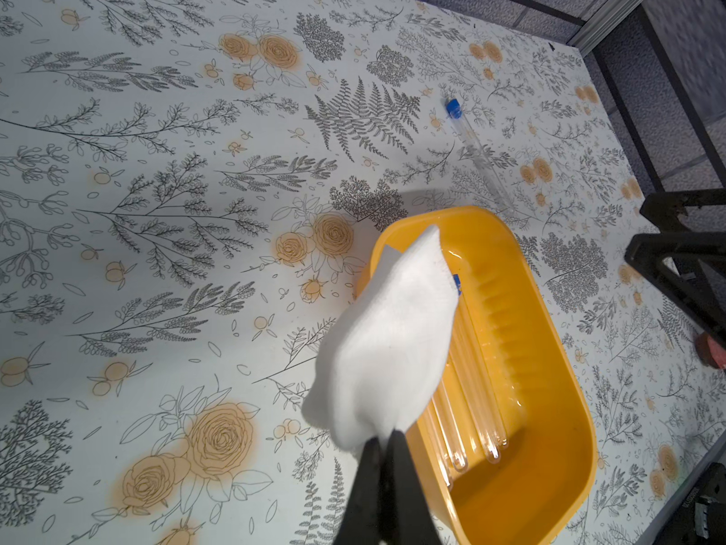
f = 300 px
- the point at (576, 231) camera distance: 438 millimeters.
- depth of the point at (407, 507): 66 millimeters.
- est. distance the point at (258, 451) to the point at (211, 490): 33 millimeters.
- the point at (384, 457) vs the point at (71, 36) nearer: The point at (384, 457).
